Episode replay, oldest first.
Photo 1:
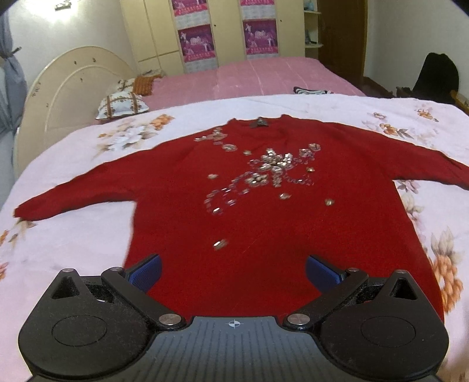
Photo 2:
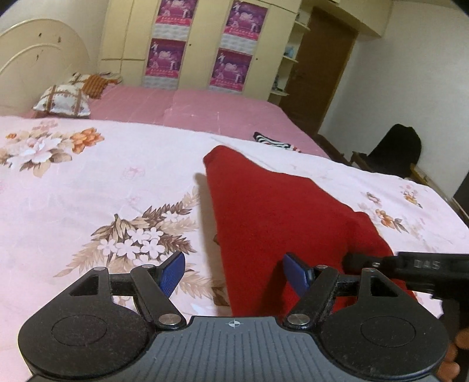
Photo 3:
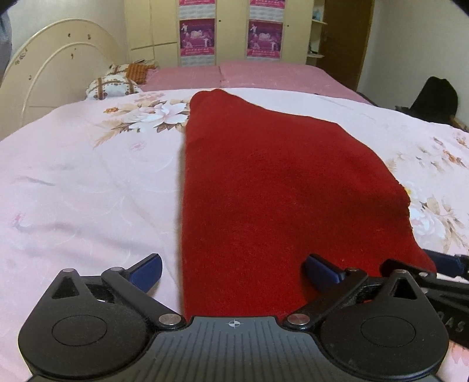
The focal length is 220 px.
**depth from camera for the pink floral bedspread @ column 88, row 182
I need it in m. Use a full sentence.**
Looking through the camera, the pink floral bedspread @ column 88, row 182 is about 0.223m away.

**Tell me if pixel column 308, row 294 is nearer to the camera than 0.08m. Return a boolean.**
False

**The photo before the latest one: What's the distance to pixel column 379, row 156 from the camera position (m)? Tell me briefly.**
Measured from the camera, pixel column 379, row 156 is 2.056m away.

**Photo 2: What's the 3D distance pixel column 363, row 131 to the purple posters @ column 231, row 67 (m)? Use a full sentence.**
In the real scene, pixel column 363, row 131 and the purple posters @ column 231, row 67 are separated by 1.911m, point to point.

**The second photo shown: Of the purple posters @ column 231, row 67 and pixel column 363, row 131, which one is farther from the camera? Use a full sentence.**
Seen from the camera, of pixel column 363, row 131 and the purple posters @ column 231, row 67 the further one is pixel column 363, row 131.

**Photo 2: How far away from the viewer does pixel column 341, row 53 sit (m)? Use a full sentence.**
From where the picture was taken, pixel column 341, row 53 is about 2.434m away.

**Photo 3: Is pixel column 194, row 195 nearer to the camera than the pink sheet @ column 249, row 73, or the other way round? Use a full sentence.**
Of the pink sheet @ column 249, row 73 and pixel column 194, row 195, the lower depth value goes to pixel column 194, row 195.

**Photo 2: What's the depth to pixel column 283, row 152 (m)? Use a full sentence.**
Pixel column 283, row 152 has a depth from the camera of 0.462m.

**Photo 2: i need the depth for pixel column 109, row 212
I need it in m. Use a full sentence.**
The estimated depth of pixel column 109, row 212 from the camera is 0.221m.

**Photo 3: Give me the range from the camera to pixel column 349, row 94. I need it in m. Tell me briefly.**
Pixel column 349, row 94 appears at a camera distance of 1.212m.

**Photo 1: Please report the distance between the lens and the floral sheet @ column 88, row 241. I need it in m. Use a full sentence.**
The camera sees the floral sheet @ column 88, row 241 at a depth of 0.309m.

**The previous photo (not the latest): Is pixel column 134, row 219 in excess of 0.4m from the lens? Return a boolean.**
False

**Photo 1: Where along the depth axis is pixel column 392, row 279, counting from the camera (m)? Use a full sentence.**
The z-distance from the camera to pixel column 392, row 279 is 0.077m.

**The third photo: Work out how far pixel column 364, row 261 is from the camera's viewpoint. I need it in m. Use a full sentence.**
The z-distance from the camera to pixel column 364, row 261 is 0.145m.

